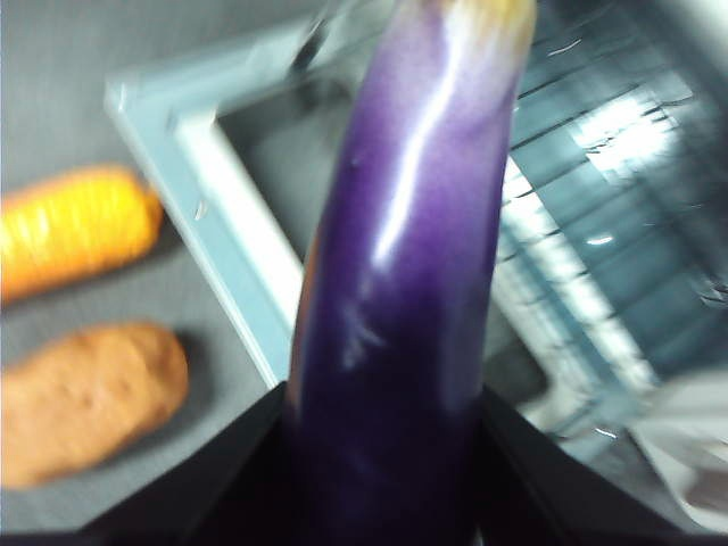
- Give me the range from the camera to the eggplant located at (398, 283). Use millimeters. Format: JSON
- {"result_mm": 79}
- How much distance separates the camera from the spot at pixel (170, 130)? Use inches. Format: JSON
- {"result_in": 12.4}
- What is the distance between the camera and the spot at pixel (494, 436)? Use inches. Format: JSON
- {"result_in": 3.5}
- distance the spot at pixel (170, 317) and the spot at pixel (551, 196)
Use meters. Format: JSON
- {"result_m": 0.219}
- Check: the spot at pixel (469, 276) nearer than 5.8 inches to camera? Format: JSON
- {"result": true}
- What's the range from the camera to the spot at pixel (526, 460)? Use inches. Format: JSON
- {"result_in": 3.2}
